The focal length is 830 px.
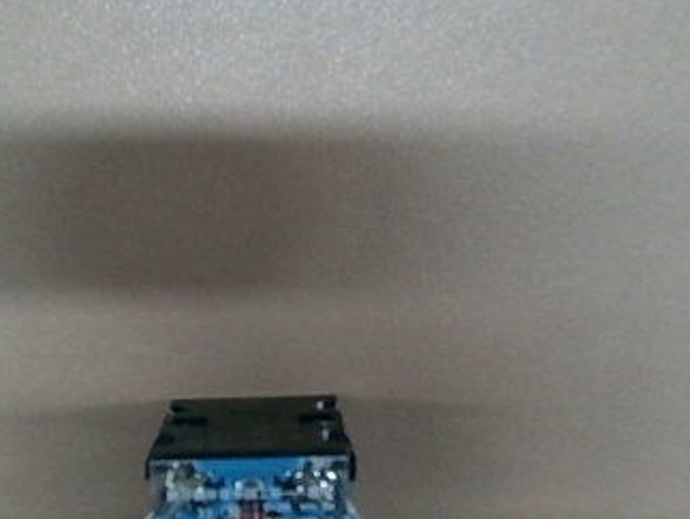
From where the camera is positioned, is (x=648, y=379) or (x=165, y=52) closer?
(x=165, y=52)

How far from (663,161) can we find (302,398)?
0.080 metres

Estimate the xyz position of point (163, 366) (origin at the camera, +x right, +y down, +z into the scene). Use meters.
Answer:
(-0.035, 0.020, 0.155)

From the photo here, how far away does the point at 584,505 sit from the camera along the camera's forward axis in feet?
0.553

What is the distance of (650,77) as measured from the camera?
15.4 centimetres

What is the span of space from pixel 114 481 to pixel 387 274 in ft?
0.221

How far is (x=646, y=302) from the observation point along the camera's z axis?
0.530 feet

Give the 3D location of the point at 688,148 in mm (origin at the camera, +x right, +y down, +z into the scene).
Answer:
(63, -20, 157)

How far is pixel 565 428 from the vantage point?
0.165 m

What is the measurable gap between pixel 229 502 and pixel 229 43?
78mm

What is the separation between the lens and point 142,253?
0.493ft

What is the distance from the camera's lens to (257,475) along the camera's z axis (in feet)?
0.431

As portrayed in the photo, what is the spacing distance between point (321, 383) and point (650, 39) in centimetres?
8.6

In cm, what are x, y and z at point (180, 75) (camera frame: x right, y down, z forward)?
(-2.9, -3.2, 14.5)

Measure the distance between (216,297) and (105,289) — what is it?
2.1cm

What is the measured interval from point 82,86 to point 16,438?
0.068 m

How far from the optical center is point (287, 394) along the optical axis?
0.158 m

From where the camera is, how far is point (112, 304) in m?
0.152

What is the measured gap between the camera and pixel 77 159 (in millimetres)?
146
